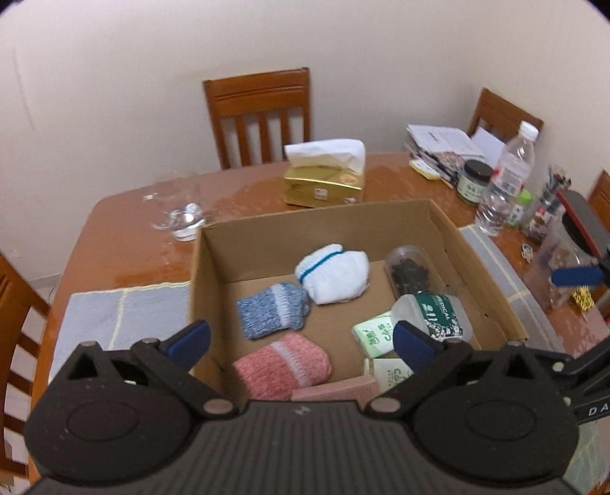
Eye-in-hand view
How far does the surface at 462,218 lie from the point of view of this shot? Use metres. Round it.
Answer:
0.48 m
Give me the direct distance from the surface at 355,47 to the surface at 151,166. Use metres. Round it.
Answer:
0.96 m
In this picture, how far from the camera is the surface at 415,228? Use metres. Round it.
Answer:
0.36 m
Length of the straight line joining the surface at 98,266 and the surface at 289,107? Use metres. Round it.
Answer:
0.86 m
